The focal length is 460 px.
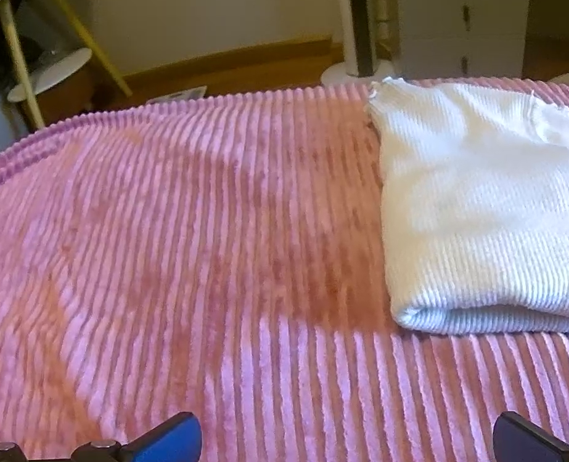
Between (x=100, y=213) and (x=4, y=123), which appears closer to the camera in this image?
(x=100, y=213)

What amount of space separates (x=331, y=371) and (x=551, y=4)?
72.47 inches

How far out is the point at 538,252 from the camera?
0.233 meters

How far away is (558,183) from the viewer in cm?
27.3

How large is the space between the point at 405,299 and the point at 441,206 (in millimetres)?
71

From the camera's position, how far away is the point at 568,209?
260 millimetres

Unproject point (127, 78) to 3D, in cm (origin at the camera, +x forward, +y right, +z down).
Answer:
(192.2, -71.0, -69.9)

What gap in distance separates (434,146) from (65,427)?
328mm

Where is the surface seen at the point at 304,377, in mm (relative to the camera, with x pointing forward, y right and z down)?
(260, 11, 85)

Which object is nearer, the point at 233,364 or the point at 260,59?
the point at 233,364

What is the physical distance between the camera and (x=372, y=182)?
1.223ft

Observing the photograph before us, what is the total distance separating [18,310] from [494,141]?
1.341 ft

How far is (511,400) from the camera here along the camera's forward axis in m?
0.222

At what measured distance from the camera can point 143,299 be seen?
0.323 meters

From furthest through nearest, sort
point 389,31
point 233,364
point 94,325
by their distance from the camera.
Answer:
point 389,31 → point 94,325 → point 233,364

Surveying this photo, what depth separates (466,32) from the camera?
1243 millimetres

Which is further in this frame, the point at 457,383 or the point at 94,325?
the point at 94,325

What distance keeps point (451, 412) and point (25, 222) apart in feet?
1.445

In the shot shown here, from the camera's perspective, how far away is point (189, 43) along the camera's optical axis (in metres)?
1.812

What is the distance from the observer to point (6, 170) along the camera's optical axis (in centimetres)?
55.6

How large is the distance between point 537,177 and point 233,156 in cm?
26.5

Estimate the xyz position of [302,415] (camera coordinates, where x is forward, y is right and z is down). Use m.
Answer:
(0.244, 0.009, 0.102)

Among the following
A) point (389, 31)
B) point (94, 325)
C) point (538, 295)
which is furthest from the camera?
point (389, 31)
